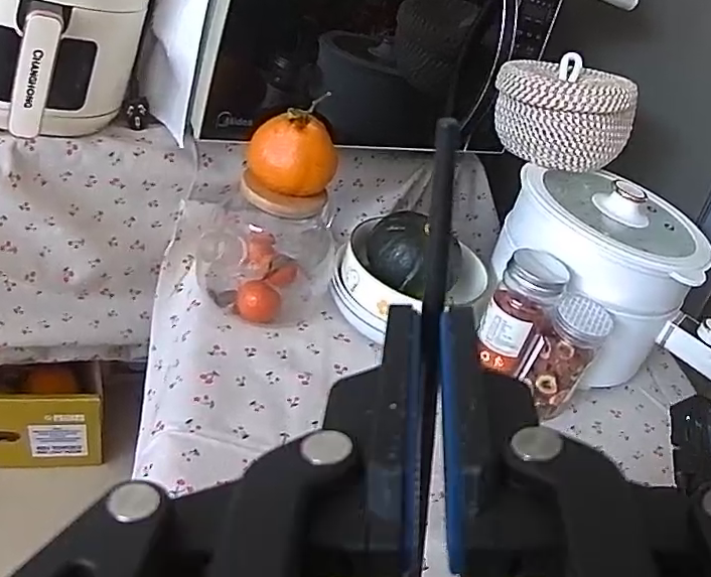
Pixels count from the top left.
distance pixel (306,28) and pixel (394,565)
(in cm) 58.6 cm.
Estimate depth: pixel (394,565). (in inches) 2.8 in.
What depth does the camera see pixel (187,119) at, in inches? 23.5 in.
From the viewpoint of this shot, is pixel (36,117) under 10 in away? Nope.
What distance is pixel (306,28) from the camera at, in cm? 57.8 cm.
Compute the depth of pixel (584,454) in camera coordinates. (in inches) 3.0 in.
